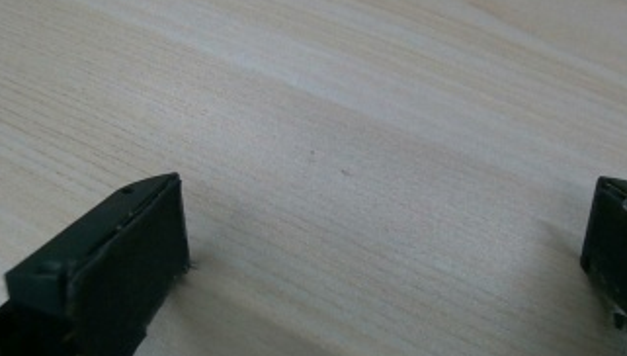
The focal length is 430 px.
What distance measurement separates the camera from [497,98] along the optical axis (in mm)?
134

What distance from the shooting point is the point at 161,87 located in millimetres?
145

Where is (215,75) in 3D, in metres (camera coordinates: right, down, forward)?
(-0.033, -0.035, 0.145)

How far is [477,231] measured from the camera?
117mm

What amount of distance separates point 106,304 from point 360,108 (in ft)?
0.30

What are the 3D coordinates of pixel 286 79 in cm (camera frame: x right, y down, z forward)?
(-0.9, -3.3, 14.2)

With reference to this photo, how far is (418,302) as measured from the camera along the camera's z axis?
0.11 m

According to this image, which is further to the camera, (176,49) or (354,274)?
(176,49)

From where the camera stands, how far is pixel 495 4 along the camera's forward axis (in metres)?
0.15

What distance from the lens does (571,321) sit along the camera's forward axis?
106 mm

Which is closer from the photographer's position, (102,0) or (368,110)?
(368,110)

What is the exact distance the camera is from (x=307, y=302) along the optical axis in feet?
0.37

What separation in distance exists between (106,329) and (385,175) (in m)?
0.08

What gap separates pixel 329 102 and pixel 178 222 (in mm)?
67

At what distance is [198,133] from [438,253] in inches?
3.20

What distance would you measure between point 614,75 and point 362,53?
0.09 meters

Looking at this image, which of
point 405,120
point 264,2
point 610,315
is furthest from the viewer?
point 264,2

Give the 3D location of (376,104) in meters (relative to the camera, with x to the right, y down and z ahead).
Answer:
(0.020, -0.024, 0.136)

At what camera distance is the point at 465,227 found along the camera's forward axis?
0.12m

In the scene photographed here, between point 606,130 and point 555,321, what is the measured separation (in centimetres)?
6.3

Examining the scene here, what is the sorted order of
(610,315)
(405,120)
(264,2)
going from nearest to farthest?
(610,315) → (405,120) → (264,2)

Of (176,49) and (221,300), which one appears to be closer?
(221,300)

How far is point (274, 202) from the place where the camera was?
125 mm
